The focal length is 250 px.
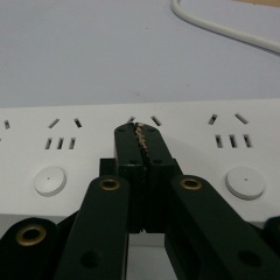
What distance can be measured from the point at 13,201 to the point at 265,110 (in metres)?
0.13

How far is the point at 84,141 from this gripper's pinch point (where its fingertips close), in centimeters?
2.8

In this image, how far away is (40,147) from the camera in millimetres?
124

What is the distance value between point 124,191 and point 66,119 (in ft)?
0.26

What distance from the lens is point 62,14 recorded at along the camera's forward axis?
0.31 metres

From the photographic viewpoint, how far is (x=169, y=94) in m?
0.20

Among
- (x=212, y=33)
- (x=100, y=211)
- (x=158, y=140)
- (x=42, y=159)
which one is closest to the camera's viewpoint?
(x=100, y=211)

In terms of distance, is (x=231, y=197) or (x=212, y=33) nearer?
(x=231, y=197)

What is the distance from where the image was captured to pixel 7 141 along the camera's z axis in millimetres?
127

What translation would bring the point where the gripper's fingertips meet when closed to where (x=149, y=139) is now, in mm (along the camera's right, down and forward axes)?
(7, -7, -20)

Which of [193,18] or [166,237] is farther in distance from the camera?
[193,18]

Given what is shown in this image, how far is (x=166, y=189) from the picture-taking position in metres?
0.08

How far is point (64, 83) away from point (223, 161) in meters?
0.15

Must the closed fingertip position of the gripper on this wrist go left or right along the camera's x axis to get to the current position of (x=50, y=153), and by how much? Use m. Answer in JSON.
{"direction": "left", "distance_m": 0.041}

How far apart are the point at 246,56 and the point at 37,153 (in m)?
0.19

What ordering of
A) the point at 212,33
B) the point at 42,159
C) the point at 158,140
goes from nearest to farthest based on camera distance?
the point at 158,140
the point at 42,159
the point at 212,33

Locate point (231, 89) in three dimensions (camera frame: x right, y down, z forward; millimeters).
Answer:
(67, -38, 196)

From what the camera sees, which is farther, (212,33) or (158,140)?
(212,33)

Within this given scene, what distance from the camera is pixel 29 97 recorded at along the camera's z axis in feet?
0.66

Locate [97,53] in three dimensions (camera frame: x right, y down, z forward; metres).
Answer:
(-0.042, -0.084, 0.242)

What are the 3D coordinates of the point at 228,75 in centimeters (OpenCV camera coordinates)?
(6.9, -5.1, 20.8)

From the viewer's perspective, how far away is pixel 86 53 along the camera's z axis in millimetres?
244

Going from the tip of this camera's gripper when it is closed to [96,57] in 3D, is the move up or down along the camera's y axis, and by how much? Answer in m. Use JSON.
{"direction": "up", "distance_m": 0.084}

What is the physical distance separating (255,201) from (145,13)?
0.861 feet

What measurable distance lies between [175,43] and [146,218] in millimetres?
202

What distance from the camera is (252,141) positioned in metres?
0.12

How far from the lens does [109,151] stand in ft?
0.39
